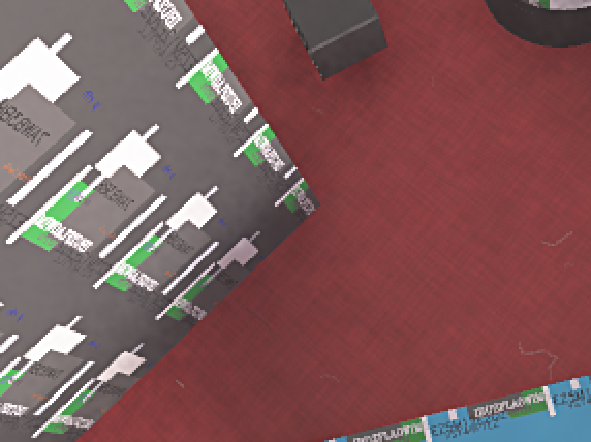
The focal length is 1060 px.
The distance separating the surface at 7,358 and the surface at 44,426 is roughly 7.8 cm.
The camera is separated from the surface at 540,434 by 42.8 cm.
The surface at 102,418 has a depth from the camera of 48.0 cm.
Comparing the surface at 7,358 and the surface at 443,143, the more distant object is the surface at 443,143.
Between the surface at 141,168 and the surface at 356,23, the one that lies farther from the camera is the surface at 356,23.
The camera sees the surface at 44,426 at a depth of 44.0 cm.
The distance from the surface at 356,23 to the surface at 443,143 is 6.8 cm.
